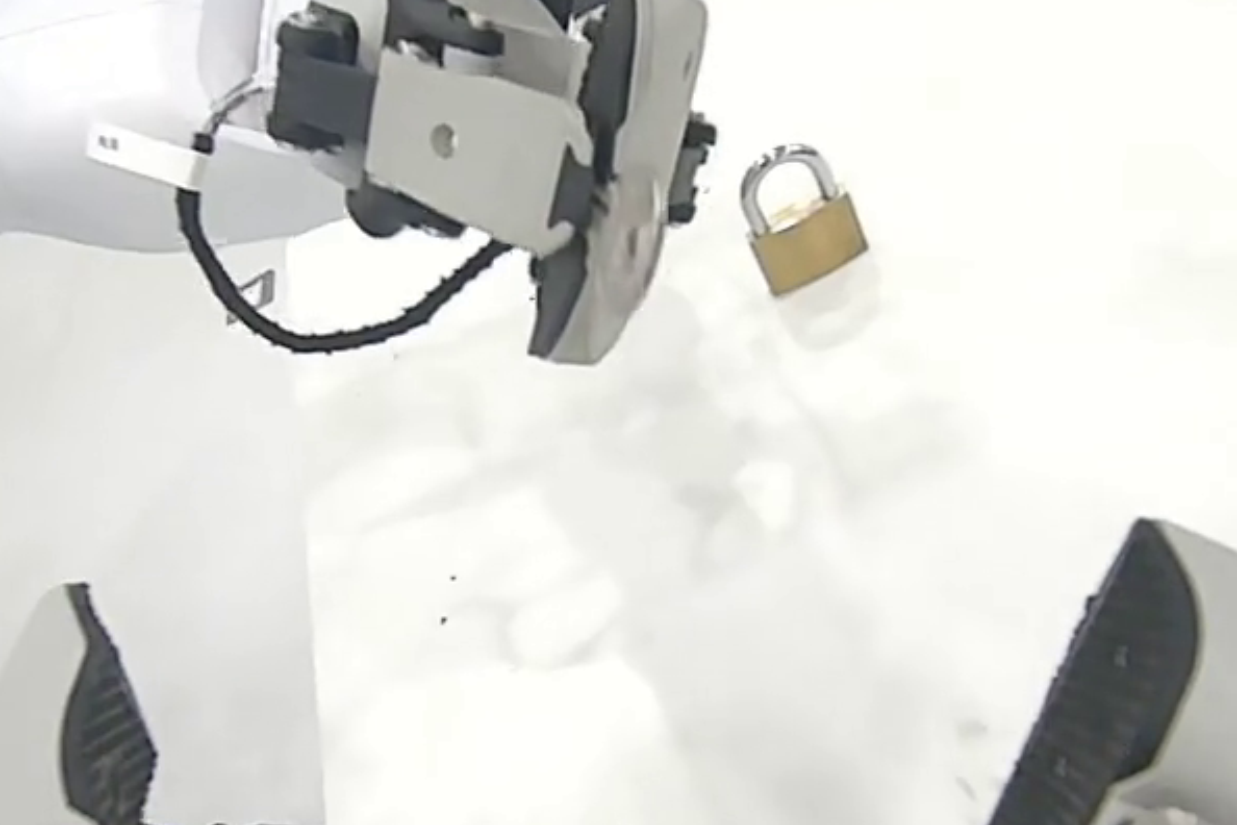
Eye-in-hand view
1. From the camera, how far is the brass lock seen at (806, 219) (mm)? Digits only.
404
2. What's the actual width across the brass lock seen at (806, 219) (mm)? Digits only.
41
